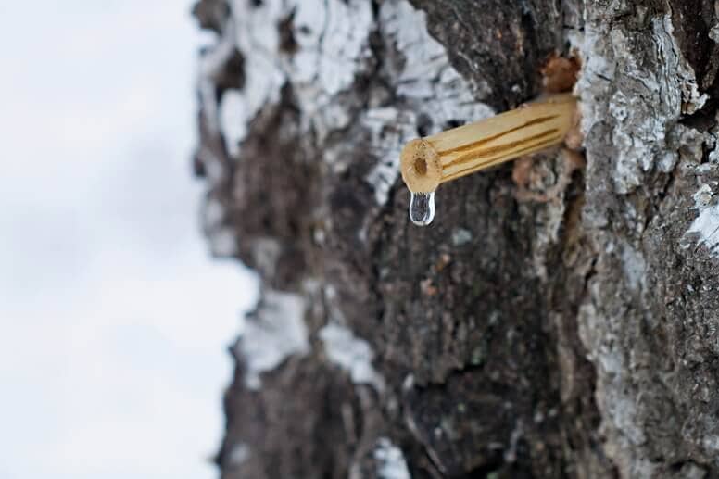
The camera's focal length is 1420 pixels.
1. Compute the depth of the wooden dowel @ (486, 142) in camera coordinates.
about 34.3 cm
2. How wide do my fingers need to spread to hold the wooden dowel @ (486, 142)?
about 1.1 cm
